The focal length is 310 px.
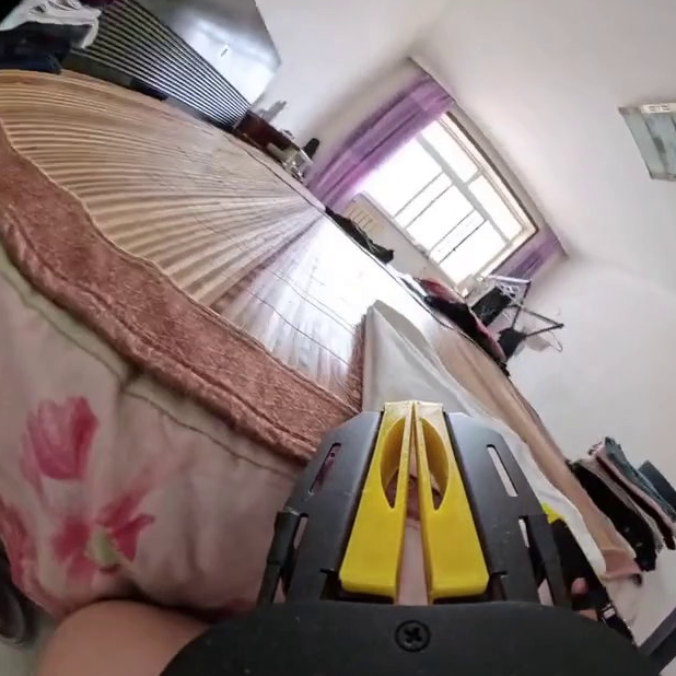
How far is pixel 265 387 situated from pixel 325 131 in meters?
5.82

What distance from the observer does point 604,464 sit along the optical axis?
36.38 inches

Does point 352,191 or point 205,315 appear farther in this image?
point 352,191

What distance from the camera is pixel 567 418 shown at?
313.6cm

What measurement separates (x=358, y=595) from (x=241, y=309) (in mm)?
274

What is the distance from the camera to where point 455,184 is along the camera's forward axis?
536.0 cm

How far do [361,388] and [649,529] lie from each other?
1.53 metres

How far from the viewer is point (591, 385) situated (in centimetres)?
312.5

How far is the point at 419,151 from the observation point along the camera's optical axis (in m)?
5.17

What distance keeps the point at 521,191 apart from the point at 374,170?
284.1 cm

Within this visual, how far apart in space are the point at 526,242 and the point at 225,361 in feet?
22.09

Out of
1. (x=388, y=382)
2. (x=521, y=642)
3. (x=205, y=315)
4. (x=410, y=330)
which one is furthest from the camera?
(x=410, y=330)

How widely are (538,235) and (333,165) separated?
163.72 inches

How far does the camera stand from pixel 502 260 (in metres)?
5.56

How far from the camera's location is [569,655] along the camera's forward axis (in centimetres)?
2.3

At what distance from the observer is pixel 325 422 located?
0.782ft

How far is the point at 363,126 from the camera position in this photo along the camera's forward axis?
15.538ft

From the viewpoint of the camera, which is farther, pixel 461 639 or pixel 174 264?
pixel 174 264

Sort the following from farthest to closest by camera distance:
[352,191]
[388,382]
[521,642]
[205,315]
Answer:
[352,191] > [388,382] > [205,315] > [521,642]

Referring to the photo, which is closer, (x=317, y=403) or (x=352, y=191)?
(x=317, y=403)

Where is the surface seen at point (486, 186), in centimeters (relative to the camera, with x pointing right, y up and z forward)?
(270.1, 312.7, 534.5)

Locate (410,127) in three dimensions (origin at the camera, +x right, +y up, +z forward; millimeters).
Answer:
(1023, 3711, 4722)

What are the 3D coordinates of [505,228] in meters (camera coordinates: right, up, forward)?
(3.290, 2.425, 5.625)
